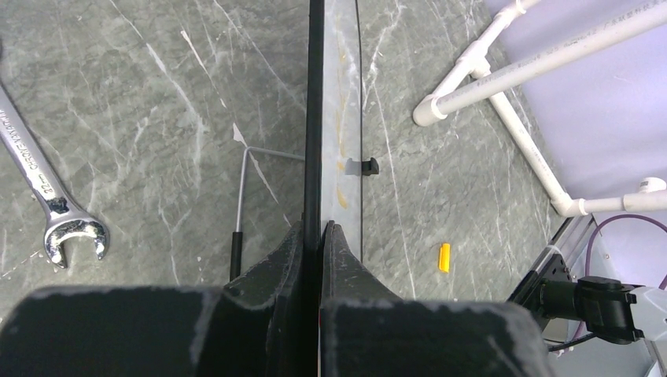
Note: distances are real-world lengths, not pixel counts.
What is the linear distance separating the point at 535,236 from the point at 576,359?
0.818 feet

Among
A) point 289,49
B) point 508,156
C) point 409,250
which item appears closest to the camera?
point 289,49

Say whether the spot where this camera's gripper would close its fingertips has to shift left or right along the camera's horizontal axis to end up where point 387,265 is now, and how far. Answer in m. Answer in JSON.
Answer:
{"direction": "right", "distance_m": 0.078}

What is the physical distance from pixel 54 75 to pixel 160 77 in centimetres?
8.4

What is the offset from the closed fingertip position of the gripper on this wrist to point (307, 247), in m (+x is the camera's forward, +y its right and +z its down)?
(-0.037, -0.002, 0.001)

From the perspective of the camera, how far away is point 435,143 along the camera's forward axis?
1.756 ft

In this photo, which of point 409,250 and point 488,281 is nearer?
point 409,250

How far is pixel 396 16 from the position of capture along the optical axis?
53.8 centimetres

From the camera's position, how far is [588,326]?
522 mm

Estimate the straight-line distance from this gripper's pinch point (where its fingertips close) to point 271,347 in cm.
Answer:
9.3

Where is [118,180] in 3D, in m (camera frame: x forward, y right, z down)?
(0.306, -0.195, -0.009)

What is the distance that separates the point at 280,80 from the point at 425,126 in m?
0.230

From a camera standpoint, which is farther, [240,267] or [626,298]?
[626,298]

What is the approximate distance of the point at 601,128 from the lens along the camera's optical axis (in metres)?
0.674

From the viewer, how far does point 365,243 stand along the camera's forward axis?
0.436 m

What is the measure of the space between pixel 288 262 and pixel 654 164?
832 mm

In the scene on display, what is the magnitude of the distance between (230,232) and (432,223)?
0.295 m

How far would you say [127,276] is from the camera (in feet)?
0.979

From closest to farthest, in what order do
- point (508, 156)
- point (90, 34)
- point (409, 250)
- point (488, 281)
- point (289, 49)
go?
point (90, 34) < point (289, 49) < point (409, 250) < point (488, 281) < point (508, 156)

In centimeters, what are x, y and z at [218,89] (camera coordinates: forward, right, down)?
(36.8, -12.4, -11.0)

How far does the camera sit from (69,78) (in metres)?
0.300

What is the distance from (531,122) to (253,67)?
0.594 m

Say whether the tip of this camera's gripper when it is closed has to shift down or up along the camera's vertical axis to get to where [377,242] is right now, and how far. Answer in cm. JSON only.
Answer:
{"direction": "down", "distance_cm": 5.0}

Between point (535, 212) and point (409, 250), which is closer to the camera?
point (409, 250)

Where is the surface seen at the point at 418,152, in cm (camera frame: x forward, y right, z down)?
(51.2, 13.0, -5.7)

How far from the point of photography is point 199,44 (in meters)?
0.365

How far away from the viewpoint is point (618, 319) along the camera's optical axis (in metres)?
0.480
